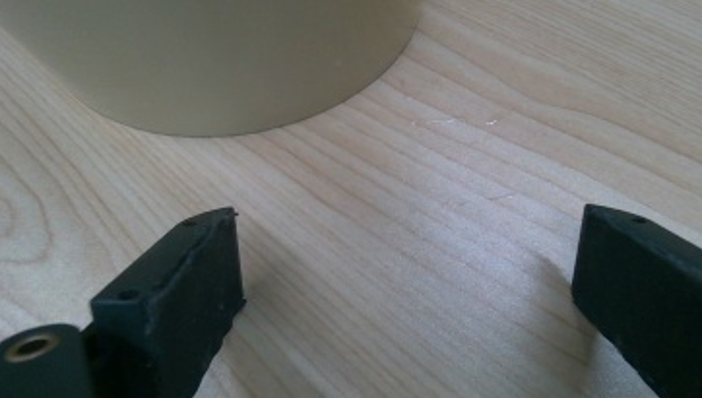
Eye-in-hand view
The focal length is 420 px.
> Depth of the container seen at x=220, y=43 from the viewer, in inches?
About 3.8 inches.
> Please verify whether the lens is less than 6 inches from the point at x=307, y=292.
Yep.
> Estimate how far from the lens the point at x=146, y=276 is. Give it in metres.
About 0.061 metres.
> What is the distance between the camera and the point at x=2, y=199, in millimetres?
About 118 millimetres.
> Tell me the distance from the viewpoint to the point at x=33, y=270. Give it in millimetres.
About 107 millimetres.
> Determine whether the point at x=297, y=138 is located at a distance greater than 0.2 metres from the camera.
Nope.
